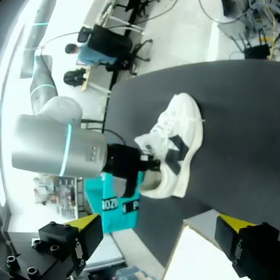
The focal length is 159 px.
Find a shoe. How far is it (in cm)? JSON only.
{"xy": [178, 133], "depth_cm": 38.2}
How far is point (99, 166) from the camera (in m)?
0.27
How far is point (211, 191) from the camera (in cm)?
36.4
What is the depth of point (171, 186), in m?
0.39
